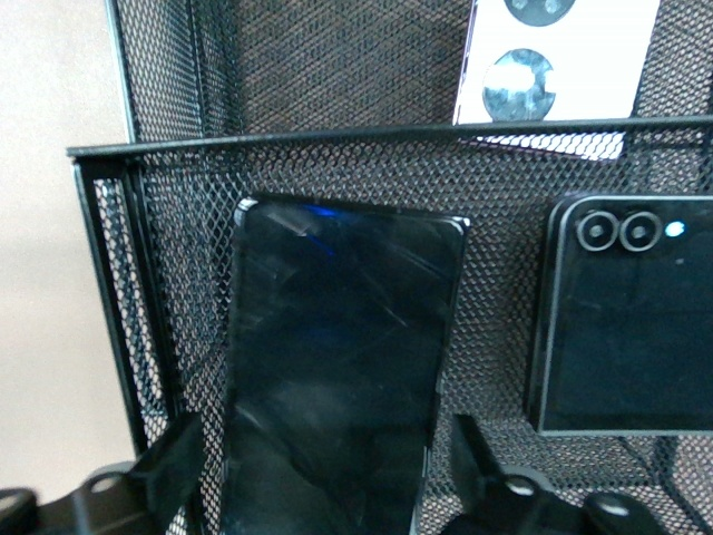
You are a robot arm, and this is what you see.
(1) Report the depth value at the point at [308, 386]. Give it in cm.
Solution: 13.5 centimetres.
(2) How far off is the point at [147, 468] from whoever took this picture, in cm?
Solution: 11.5 centimetres.
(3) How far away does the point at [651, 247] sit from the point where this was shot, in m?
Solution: 0.134 metres.
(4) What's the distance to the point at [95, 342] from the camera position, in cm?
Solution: 28.8 centimetres.
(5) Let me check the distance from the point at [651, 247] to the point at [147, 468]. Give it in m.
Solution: 0.161 metres.
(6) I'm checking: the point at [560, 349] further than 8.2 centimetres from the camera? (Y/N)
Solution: Y.
